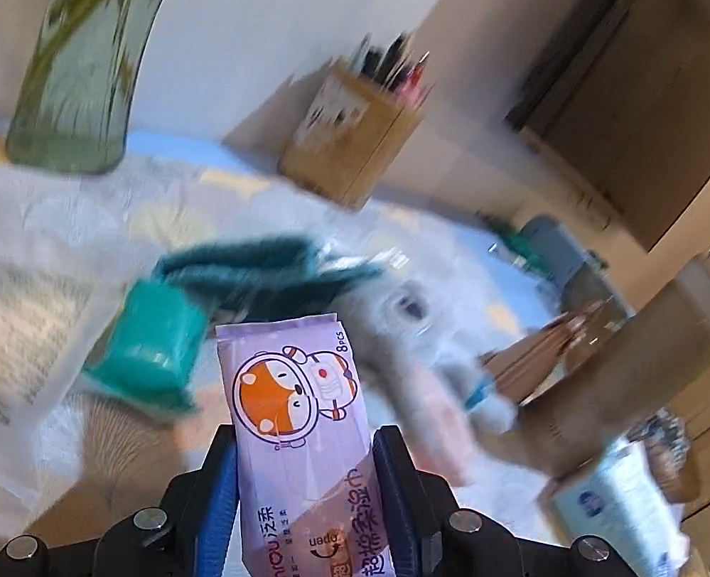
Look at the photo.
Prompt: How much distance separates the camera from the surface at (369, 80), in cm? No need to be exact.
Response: Approx. 35 cm

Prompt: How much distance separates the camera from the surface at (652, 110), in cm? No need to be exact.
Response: Approx. 51 cm

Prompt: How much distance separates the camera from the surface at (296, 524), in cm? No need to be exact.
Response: Approx. 10 cm

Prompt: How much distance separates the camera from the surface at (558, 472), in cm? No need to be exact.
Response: Approx. 30 cm

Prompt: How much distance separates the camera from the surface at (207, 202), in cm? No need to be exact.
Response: Approx. 29 cm

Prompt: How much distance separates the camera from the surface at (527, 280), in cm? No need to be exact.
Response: Approx. 62 cm

